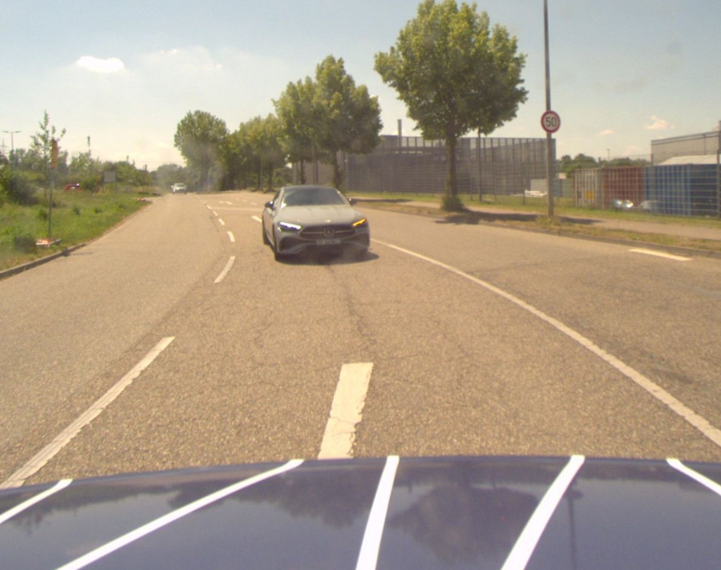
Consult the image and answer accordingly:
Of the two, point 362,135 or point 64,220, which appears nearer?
point 64,220

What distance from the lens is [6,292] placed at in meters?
9.63

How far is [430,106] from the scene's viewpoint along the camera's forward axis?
64.3ft

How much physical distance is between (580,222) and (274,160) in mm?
47162

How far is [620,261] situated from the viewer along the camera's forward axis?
9.45 meters

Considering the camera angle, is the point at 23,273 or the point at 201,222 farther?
the point at 201,222

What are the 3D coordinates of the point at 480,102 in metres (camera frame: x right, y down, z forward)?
(4.04, -6.05, 17.25)

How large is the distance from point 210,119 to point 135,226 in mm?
53875

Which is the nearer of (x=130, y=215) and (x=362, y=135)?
(x=130, y=215)

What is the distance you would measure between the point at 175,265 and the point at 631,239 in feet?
31.2

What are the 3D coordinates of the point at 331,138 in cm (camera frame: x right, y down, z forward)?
(-173, -921, 3335)

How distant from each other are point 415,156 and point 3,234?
213 feet

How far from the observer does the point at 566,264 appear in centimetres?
949

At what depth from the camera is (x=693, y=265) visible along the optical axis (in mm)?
8774

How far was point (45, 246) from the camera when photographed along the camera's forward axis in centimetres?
1308

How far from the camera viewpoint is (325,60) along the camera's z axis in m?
32.3

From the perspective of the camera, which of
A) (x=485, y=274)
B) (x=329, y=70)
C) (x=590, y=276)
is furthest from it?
(x=329, y=70)

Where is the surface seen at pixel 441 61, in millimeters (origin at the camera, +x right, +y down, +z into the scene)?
(2670, -7287, 16799)

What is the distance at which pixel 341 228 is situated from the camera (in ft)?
33.8

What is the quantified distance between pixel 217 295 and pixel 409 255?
4.44 metres

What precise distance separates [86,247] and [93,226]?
4500 millimetres

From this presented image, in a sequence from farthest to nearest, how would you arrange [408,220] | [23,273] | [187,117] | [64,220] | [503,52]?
[187,117]
[64,220]
[408,220]
[503,52]
[23,273]

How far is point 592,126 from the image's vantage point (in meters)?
13.0
